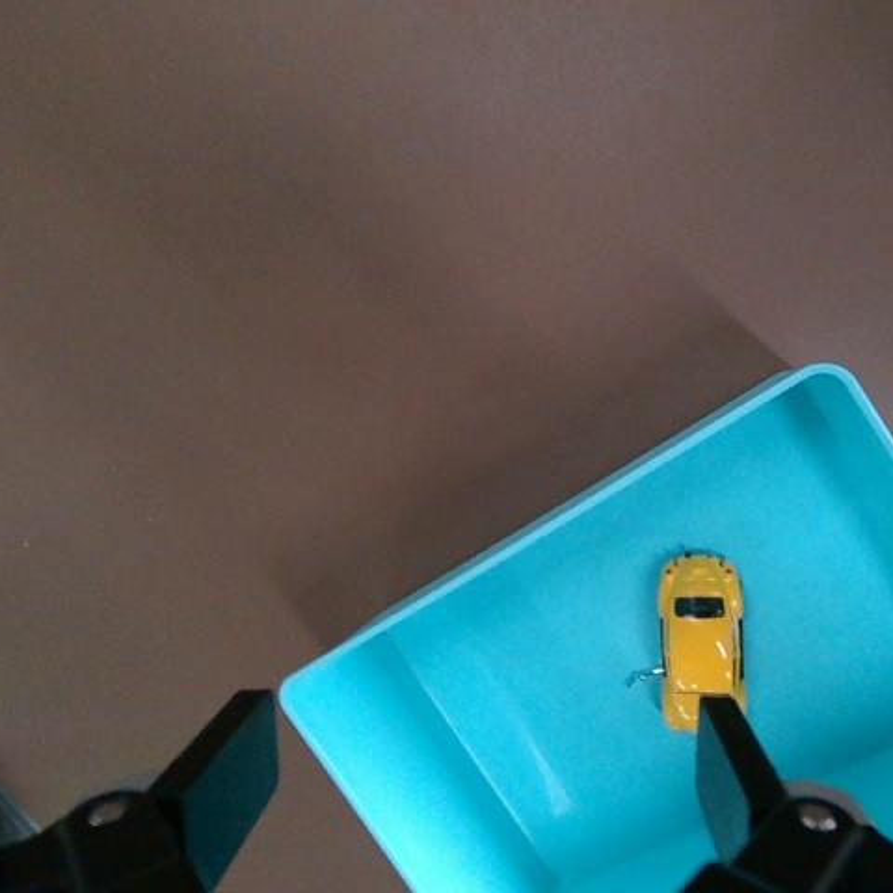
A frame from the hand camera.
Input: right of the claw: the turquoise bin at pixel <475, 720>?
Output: No
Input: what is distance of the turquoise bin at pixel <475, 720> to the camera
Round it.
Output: Roughly 18 inches
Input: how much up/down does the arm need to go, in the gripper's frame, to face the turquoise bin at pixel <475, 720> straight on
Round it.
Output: Down: 6 inches
